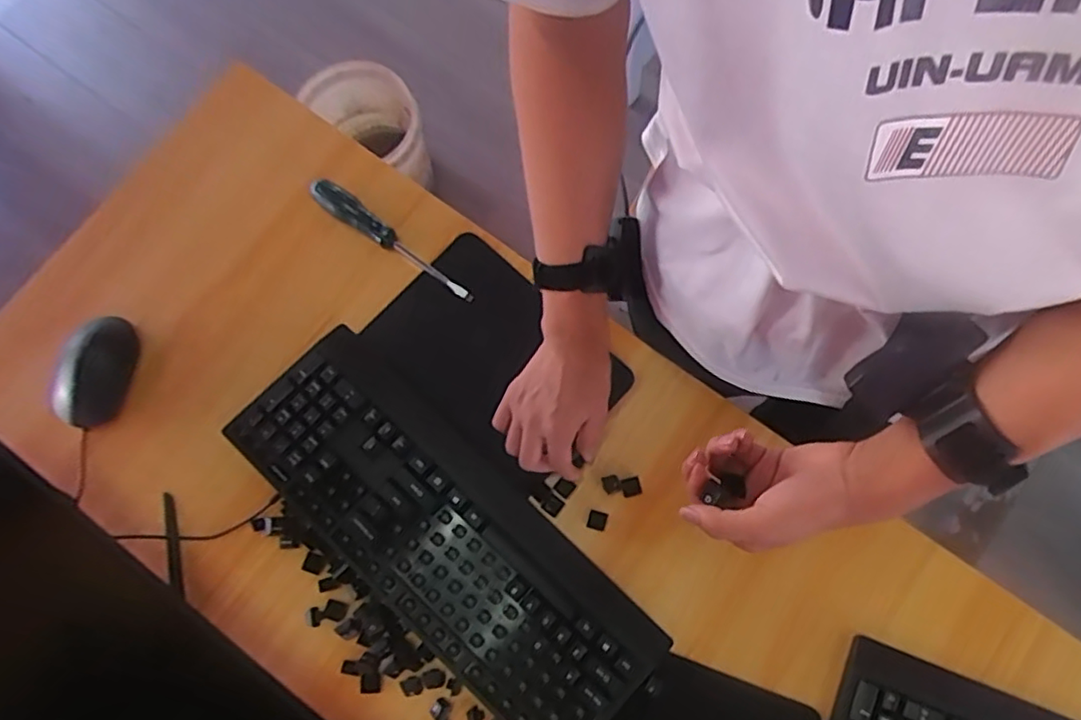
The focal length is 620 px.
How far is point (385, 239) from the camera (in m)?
0.62
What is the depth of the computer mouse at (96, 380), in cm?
61.9
